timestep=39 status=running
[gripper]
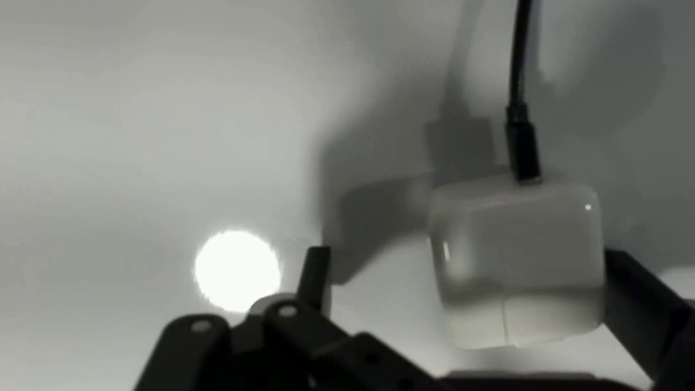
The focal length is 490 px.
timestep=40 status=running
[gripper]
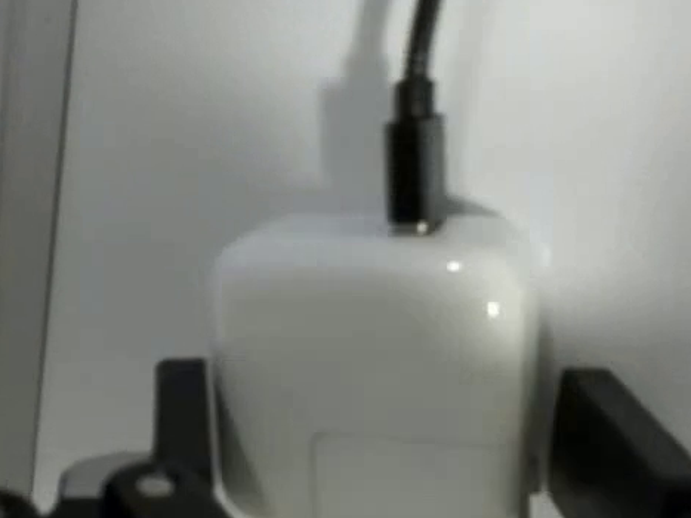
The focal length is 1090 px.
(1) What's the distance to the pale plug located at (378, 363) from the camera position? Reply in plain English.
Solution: Looking through the camera, the pale plug located at (378, 363) is about 0.158 m away.
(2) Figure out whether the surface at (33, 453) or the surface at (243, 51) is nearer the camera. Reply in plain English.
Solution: Between the surface at (243, 51) and the surface at (33, 453), the one more in the foreground is the surface at (243, 51).
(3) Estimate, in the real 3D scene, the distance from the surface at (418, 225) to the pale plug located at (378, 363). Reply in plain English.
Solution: The segment joining the surface at (418, 225) and the pale plug located at (378, 363) has a length of 0.021 m.
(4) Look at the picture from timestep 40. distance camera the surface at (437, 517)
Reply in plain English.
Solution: In camera coordinates, the surface at (437, 517) has a depth of 0.163 m.
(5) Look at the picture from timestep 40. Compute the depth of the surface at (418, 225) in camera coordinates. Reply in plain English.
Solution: From the lens, the surface at (418, 225) is about 0.162 m away.
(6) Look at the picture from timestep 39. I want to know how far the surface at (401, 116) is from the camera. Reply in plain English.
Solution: From the lens, the surface at (401, 116) is about 0.150 m away.
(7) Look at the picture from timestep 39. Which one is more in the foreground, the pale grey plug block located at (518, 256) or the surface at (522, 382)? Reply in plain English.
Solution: The pale grey plug block located at (518, 256) and the surface at (522, 382) differ in depth, and the closer of them is the surface at (522, 382).
